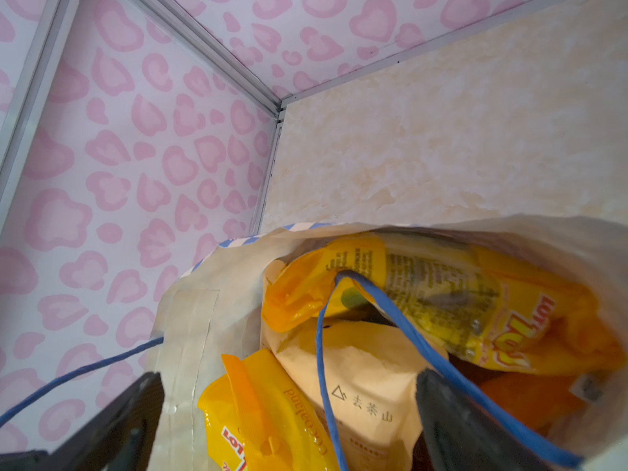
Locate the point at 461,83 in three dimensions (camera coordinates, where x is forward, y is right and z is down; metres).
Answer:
(0.387, 0.201, -0.196)

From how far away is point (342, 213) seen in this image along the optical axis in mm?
451

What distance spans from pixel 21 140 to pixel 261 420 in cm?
43.4

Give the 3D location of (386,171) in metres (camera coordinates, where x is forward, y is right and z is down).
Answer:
(0.423, 0.109, -0.093)

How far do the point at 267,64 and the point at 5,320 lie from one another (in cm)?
60.5

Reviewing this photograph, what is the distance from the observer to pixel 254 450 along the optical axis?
15.2 cm

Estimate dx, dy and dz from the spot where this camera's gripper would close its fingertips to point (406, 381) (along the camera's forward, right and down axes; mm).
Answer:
(51, 59, 21)

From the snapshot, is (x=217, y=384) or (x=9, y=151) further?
(x=9, y=151)

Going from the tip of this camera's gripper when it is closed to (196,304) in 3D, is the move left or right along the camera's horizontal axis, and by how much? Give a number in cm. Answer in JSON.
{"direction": "left", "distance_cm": 8.3}

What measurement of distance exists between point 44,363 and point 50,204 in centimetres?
22.7

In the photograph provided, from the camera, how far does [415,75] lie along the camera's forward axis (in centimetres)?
43.2

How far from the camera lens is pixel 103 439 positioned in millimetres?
62

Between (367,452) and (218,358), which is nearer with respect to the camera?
(367,452)

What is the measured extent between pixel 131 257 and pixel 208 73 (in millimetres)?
382

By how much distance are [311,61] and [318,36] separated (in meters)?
0.055

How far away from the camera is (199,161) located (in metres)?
0.535

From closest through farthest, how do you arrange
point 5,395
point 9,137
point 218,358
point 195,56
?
1. point 218,358
2. point 9,137
3. point 5,395
4. point 195,56

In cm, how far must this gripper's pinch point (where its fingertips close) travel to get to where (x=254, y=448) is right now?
9.2

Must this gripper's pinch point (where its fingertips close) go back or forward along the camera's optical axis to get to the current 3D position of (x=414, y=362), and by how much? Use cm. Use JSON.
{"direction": "forward", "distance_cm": 5.5}

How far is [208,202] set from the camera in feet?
1.830

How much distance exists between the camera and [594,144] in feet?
0.969

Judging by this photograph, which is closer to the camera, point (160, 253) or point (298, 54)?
point (160, 253)

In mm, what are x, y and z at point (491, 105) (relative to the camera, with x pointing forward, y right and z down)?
(359, 221, -154)

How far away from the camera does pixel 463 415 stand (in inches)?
2.91

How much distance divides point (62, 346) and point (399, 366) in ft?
1.662

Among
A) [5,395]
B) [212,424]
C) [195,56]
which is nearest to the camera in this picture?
[212,424]

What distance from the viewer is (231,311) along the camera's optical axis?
0.219 m
